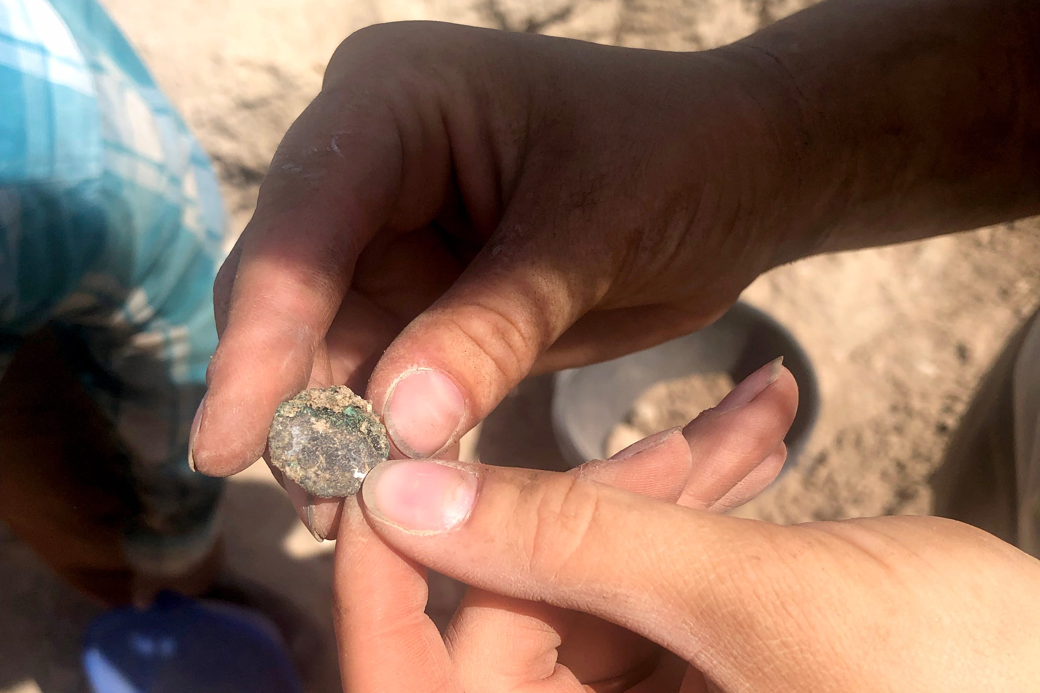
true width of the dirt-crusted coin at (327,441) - 1.6 cm.
